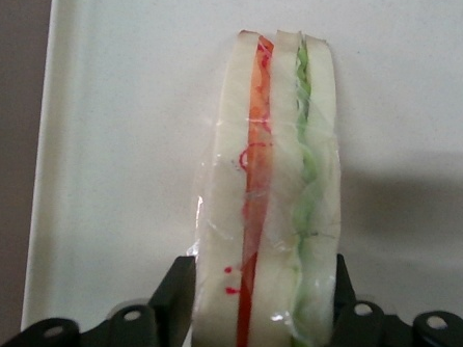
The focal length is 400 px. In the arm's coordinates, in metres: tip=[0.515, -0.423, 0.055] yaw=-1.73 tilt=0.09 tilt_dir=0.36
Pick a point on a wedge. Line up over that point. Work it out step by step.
Wedge: pixel (272, 203)
Where the gripper would land: (255, 254)
Error right in the image ≈ 0.010 m
Error up in the image ≈ 0.031 m
Image right, in the arm's axes = (cos(yaw), sin(yaw)) = (cos(-1.73), sin(-1.73)) = (-0.159, -0.987)
Image up, in the arm's axes = (-sin(yaw), cos(yaw)) = (0.987, -0.159)
Move = error right × image right + error up × image up = 0.010 × (-0.159, -0.987) + 0.031 × (0.987, -0.159) = (0.029, -0.015) m
New position = tip + move = (0.515, -0.423) + (0.029, -0.015) = (0.544, -0.438) m
Distance to move = √(0.029² + (-0.015)²) = 0.033 m
Lined up before the move (within 0.02 m)? 0.033 ≥ 0.02, so no
